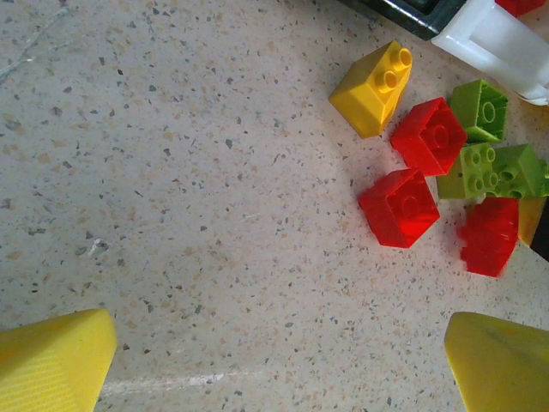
Query: Between saying the red lego located at (399, 208) is on the photo's right and saying it is on the photo's left, which is accurate, the first or the second?
A) the first
B) the second
Result: A) the first
Query: If the yellow lego located at (366, 96) were pushed to the right in the image, would it end up nearer the photo's centre?
A) no
B) yes
Result: A) no
Query: If the yellow lego located at (366, 96) and the green lego located at (477, 103) swapped places, which way would the yellow lego located at (366, 96) have to move across the image, right or left?
A) right
B) left
Result: A) right
Query: If someone looks at this photo as it is, which side, right or left, should they search for the green lego located at (477, 103)?
A) right
B) left
Result: A) right
Query: Which side of the photo is the red lego located at (399, 208) not on, left or right?
A) left
B) right
Result: A) left
